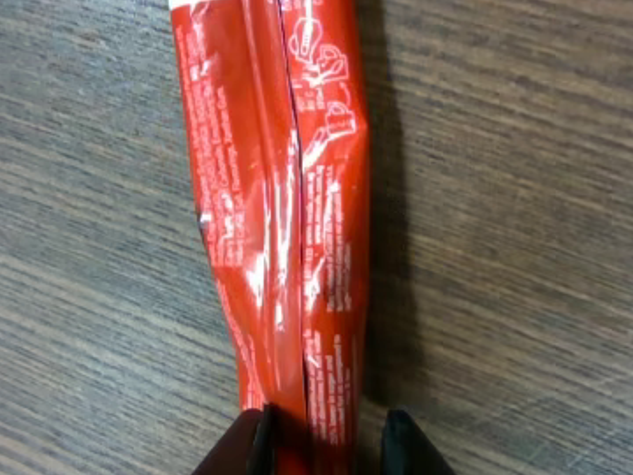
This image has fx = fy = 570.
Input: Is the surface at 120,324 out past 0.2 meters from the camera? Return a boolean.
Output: false
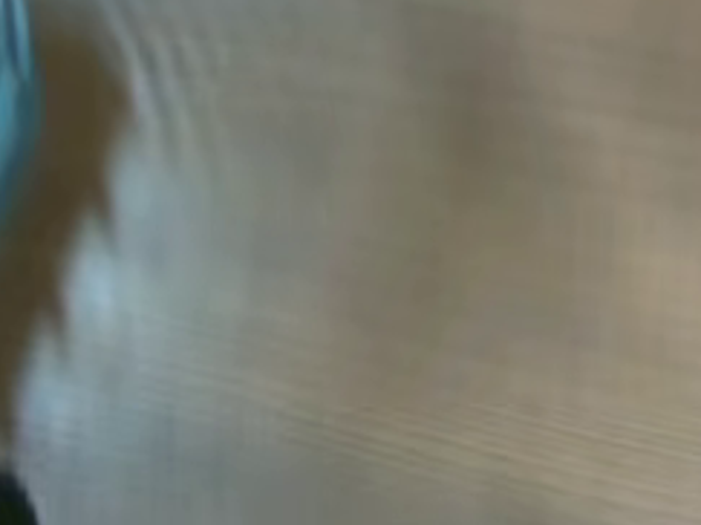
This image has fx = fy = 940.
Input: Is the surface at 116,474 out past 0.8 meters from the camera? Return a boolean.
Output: false
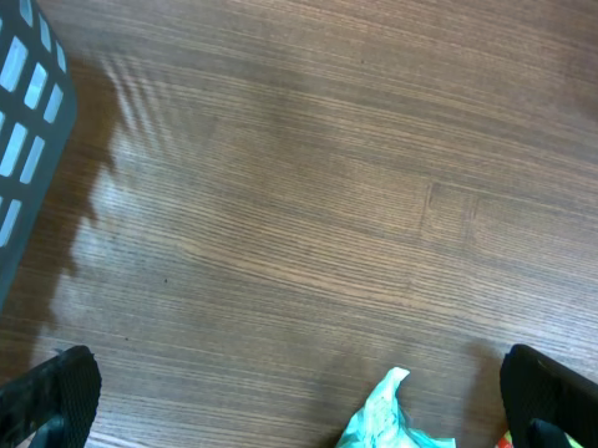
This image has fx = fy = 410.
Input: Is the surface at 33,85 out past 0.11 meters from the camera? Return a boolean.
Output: true
